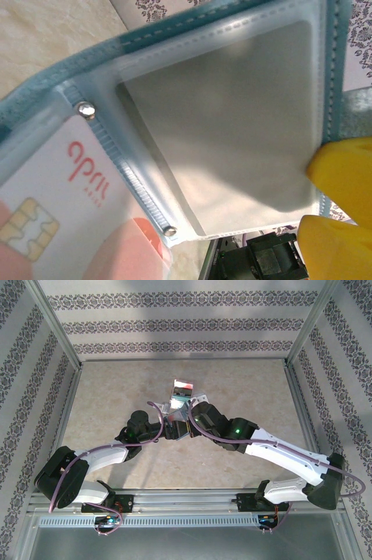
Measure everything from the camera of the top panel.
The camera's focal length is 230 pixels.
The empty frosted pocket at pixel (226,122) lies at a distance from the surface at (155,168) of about 34 mm.
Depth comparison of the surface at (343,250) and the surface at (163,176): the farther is the surface at (163,176).
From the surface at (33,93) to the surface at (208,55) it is 53 mm.
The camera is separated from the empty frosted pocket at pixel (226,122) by 77 mm.
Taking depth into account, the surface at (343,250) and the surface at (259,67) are 61 mm apart.
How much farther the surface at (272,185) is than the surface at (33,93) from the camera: 29 mm.
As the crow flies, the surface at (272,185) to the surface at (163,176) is 46 mm.
